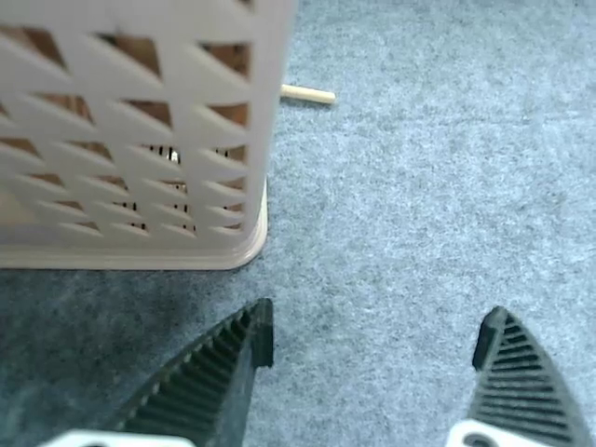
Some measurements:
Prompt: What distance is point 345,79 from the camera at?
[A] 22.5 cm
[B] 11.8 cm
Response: [A]

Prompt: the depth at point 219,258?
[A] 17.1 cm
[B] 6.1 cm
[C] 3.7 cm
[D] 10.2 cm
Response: [A]

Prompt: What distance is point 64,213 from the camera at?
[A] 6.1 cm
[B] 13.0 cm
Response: [B]

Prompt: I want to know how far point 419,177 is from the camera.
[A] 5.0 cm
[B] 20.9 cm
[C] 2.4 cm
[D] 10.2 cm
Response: [B]

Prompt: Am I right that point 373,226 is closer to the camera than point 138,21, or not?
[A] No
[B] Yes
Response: [A]

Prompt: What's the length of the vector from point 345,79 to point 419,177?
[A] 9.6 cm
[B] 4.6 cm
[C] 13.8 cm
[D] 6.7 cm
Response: [D]

